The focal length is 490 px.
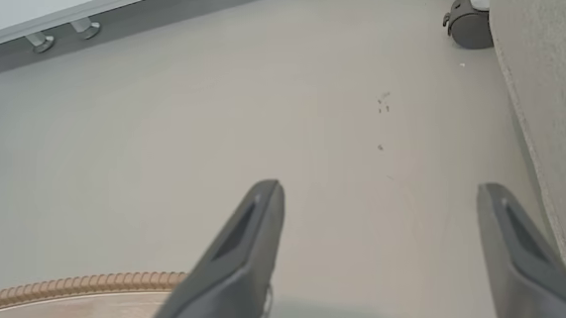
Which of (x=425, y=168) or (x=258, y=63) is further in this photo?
(x=258, y=63)

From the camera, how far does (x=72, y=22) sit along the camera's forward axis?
81.7cm

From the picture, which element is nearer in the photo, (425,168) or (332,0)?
(425,168)

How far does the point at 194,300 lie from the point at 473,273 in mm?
361

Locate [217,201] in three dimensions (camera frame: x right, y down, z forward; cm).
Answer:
(-6.8, 4.6, 54.3)

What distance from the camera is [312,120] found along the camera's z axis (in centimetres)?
55.6

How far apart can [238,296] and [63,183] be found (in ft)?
2.08

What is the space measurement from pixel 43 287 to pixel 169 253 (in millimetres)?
184

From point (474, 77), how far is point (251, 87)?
0.27 metres

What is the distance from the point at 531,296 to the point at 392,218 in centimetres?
37.9

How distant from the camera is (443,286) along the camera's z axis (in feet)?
1.29

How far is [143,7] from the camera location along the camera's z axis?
83.7cm

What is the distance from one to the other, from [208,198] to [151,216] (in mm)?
70

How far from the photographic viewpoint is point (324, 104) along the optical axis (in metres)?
0.56

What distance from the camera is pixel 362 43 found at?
0.60m

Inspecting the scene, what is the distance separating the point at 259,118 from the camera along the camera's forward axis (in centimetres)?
59.2

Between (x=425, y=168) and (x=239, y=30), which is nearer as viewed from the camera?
(x=425, y=168)

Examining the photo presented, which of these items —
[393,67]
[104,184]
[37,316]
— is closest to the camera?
[37,316]

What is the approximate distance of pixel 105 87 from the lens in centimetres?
74.9

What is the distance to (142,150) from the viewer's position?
638 millimetres

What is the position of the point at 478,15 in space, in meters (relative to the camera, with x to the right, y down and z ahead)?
(0.207, -0.153, 0.493)

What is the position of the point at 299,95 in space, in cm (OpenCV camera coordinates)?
(2.1, -7.5, 58.7)

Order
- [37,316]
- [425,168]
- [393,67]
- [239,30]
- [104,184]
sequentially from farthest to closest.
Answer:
1. [239,30]
2. [104,184]
3. [393,67]
4. [425,168]
5. [37,316]
